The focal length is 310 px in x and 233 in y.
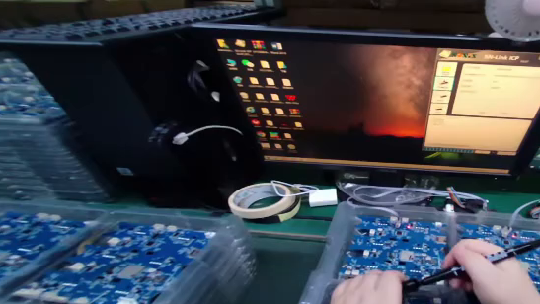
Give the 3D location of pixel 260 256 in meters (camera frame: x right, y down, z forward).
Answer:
(-0.008, 0.193, 0.480)

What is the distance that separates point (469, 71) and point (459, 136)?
0.439 ft

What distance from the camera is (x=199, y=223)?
45.2 centimetres

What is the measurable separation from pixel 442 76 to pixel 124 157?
0.488 metres

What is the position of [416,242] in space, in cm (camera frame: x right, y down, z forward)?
(18.8, 16.2, 38.6)

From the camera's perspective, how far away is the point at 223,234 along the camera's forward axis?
0.422m

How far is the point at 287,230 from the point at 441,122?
332 millimetres

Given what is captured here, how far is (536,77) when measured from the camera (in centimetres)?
28.6

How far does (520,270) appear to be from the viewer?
0.719 ft

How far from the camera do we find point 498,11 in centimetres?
25.1

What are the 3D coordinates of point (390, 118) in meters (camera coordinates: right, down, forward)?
(0.163, -0.063, 0.417)

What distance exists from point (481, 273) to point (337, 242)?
0.689 feet

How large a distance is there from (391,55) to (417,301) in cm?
37.6

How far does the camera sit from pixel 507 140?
37.3 centimetres

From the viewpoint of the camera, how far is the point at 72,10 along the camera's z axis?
97.8 cm

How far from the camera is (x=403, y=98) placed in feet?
1.259

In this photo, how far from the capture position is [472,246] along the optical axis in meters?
0.251
